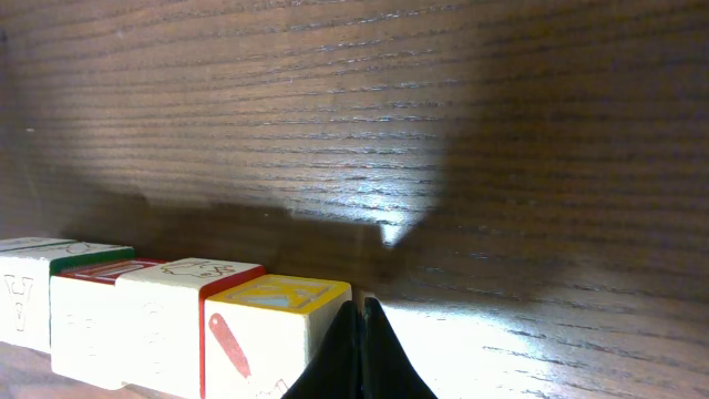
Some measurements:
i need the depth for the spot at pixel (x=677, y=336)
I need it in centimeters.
7.7 cm
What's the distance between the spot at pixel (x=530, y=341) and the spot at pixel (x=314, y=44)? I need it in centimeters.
9.3 cm
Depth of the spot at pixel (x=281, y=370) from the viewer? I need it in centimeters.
8.5 cm
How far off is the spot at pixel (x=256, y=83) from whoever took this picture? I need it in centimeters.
10.0 cm
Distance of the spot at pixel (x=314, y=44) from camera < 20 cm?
Yes
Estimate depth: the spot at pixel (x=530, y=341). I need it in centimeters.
9.0 cm
